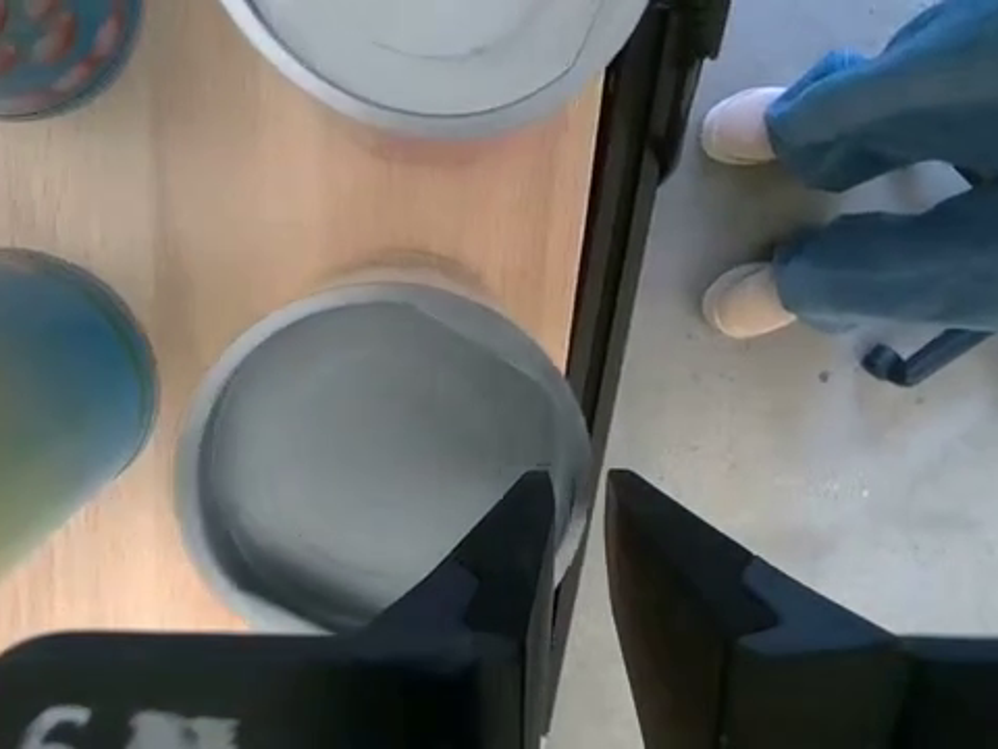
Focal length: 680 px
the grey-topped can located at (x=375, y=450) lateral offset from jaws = left 3.8 cm
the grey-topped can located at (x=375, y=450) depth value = 13.9 cm
